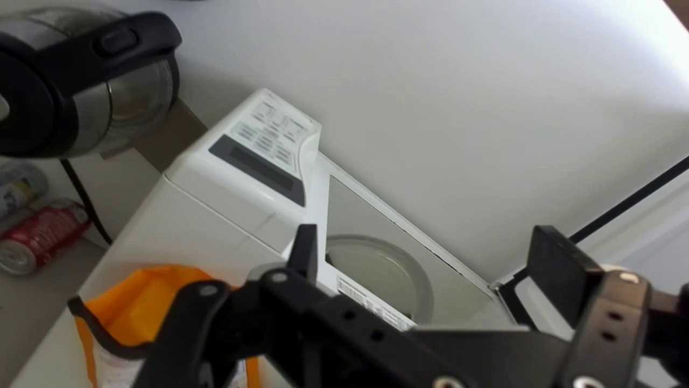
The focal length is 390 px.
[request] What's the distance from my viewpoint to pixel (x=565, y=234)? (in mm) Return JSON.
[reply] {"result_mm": 638}
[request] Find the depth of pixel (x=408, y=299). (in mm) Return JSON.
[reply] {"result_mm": 650}
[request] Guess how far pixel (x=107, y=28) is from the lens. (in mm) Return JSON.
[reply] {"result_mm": 338}
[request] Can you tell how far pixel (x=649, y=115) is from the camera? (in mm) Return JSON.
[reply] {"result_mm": 564}
